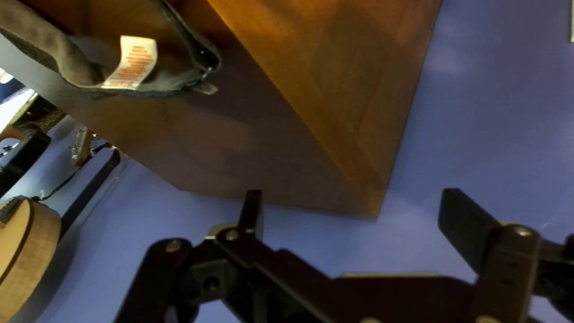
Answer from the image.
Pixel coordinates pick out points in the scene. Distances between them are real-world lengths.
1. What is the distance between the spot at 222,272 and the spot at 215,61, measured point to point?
roughly 4.8 in
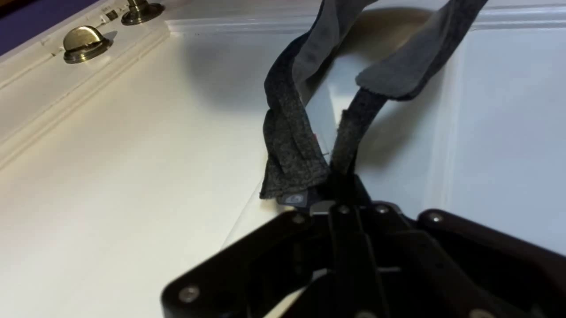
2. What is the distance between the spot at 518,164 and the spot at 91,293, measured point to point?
roughly 11.2 in
